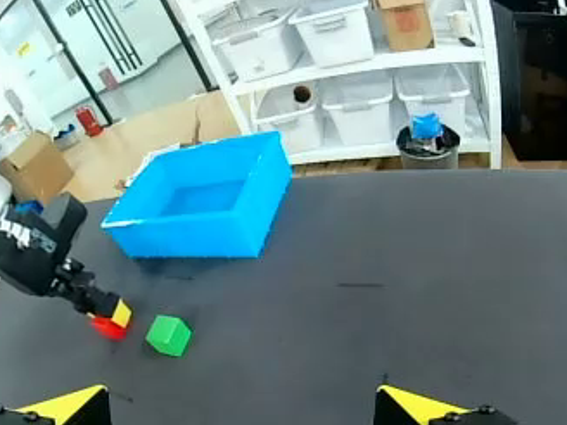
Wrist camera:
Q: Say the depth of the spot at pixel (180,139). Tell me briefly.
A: Roughly 273.5 cm.
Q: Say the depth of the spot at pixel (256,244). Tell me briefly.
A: Roughly 41.2 cm.
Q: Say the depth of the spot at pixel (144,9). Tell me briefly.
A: Roughly 306.3 cm.
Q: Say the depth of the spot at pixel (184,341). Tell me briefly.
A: Roughly 34.5 cm.
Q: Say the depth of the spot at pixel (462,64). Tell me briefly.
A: Roughly 145.7 cm.
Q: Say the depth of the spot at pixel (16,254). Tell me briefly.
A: Roughly 26.5 cm.
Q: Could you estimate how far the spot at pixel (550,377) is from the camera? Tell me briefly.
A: 20.5 cm from the camera.
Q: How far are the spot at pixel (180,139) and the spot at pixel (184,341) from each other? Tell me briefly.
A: About 258.8 cm, straight-line.
